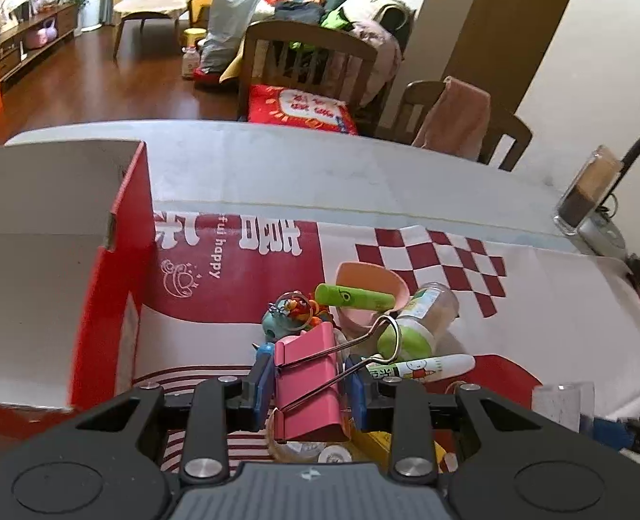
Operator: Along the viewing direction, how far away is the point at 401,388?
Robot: about 99 mm
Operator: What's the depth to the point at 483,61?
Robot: about 1859 mm
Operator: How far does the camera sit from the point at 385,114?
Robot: about 2085 mm
